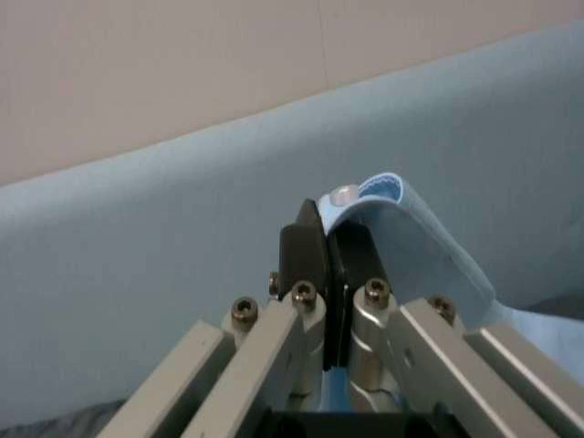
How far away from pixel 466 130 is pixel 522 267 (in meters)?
0.24

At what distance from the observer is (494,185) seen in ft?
1.63

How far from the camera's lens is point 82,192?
1.676 ft

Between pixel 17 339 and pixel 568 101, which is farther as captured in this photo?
pixel 17 339

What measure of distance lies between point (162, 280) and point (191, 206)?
12.3cm

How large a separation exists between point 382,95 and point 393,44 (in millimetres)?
101

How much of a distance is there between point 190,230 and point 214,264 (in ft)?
0.20

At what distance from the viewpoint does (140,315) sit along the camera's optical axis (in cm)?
55.3

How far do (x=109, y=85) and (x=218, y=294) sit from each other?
355 mm

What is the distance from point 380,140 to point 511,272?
0.32 metres

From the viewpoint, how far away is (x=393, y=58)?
0.54 m

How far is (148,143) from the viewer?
23.08 inches

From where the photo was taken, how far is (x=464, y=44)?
1.760ft

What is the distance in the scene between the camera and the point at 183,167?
49.7 cm

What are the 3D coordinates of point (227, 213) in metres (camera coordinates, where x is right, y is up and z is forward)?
(-0.105, 0.008, 0.500)

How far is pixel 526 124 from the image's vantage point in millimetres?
469

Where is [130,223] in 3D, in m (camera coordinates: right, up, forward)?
(-0.271, -0.003, 0.503)

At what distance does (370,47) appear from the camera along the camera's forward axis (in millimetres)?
536

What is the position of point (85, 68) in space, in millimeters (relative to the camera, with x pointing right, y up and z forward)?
(-373, 207, 535)

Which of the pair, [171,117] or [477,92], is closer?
[477,92]
